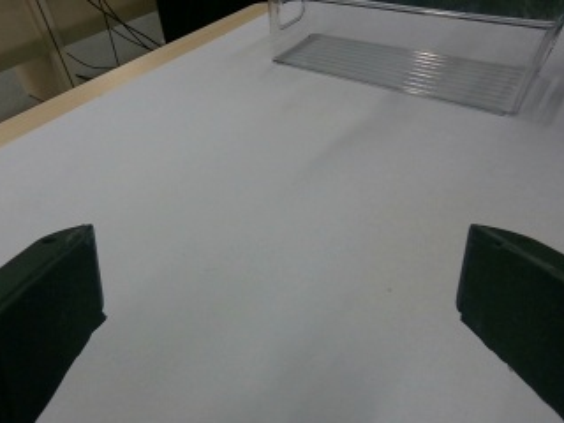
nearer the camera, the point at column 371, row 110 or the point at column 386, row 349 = the point at column 386, row 349
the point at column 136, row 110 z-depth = 14.8 inches
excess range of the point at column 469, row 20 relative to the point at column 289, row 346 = 5.0 inches
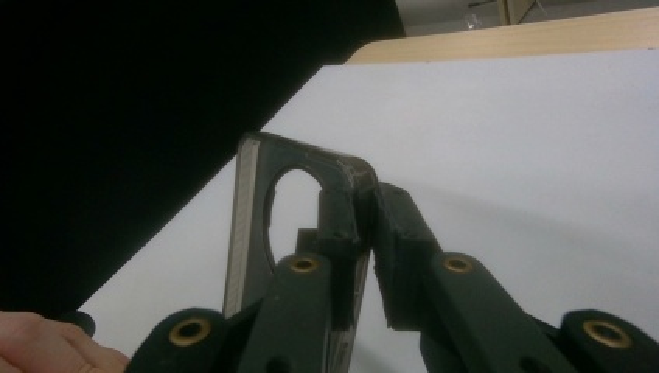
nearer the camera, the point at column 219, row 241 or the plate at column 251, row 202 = the plate at column 251, row 202
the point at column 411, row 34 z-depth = 79.3 inches
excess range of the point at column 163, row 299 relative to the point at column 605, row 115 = 3.7 inches
